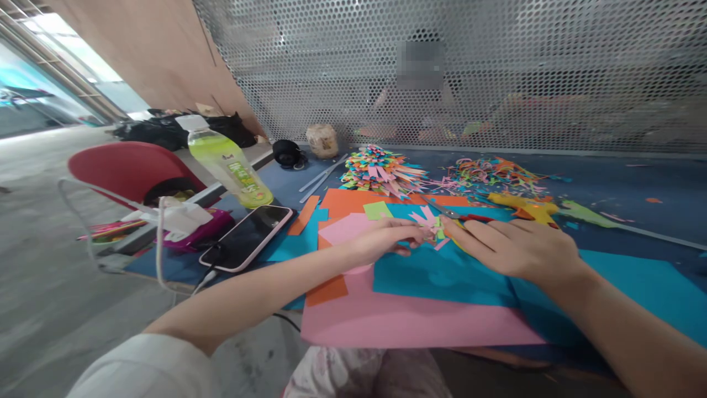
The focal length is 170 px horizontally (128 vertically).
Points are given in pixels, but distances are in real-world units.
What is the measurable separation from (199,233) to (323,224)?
0.674ft

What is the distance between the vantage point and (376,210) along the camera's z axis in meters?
0.343

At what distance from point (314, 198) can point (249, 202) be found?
12.8 centimetres

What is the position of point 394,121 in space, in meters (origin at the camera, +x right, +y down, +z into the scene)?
(0.129, -0.360, 0.595)

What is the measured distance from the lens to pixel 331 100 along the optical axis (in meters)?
0.555

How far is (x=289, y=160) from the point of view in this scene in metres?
0.494

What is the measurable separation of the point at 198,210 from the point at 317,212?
0.194 meters

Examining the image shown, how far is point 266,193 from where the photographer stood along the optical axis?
0.359 m

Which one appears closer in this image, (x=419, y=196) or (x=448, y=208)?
(x=448, y=208)

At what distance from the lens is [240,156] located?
0.288 metres

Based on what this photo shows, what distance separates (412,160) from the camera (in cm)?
51.9

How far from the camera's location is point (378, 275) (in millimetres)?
231

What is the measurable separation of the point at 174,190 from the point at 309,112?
0.873 m

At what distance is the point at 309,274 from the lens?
0.188 metres

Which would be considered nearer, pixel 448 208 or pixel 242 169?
pixel 242 169

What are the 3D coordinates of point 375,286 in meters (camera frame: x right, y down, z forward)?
(0.024, 0.146, 0.222)

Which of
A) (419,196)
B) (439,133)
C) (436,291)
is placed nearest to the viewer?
(436,291)

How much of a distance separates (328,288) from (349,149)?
53.4cm

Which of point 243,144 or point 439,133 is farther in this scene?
point 243,144

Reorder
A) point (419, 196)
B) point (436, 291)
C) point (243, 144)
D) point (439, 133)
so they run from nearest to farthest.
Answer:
point (436, 291) < point (419, 196) < point (439, 133) < point (243, 144)

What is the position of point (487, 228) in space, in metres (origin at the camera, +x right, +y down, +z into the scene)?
(0.134, 0.039, 0.178)

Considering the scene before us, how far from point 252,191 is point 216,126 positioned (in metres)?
2.939

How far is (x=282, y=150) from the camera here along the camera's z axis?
1.612 feet
